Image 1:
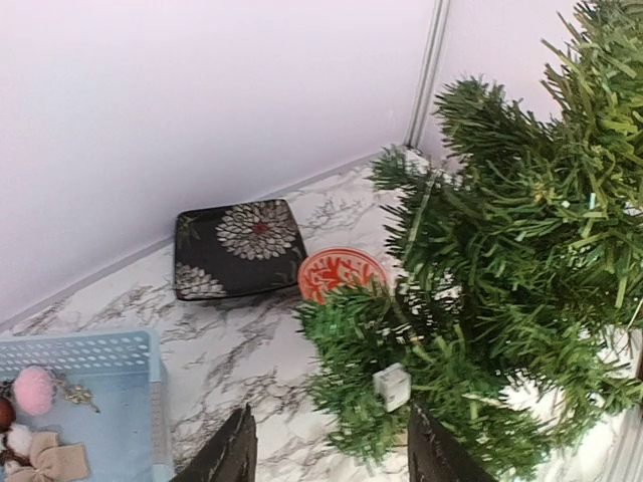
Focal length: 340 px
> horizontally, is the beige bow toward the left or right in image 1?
left
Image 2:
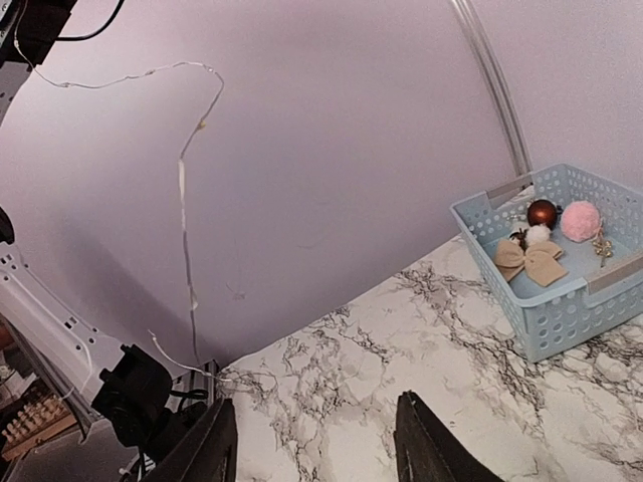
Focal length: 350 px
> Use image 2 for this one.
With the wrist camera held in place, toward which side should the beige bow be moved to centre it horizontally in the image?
left
